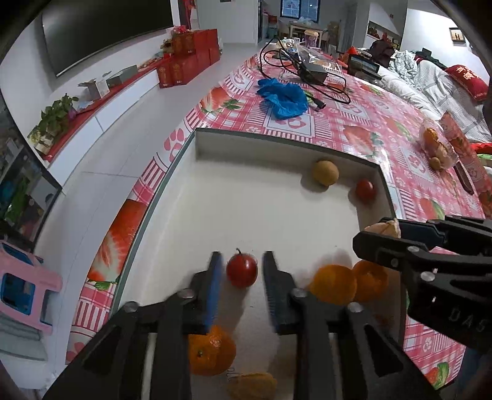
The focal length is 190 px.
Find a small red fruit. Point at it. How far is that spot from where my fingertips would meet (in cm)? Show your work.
Where the fingertips would meet: at (240, 259), depth ≈ 13.1 cm
Small red fruit: at (242, 271), depth ≈ 11.9 cm
Ahead = object depth - fingertip depth = 11.9 - 13.1 = -1.2 cm
Right of the fingertips ≈ 0.1 cm
Down from the fingertips ≈ 0.5 cm
Distance = sqrt(ahead^2 + right^2 + down^2) = sqrt((-1.2)^2 + 0.1^2 + 0.5^2) = 1.3 cm
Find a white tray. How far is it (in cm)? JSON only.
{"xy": [246, 197], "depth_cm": 17.9}
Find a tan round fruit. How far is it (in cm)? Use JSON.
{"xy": [325, 173], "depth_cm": 17.2}
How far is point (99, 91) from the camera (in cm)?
98.0
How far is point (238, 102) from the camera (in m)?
0.287
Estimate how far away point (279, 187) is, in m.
0.185
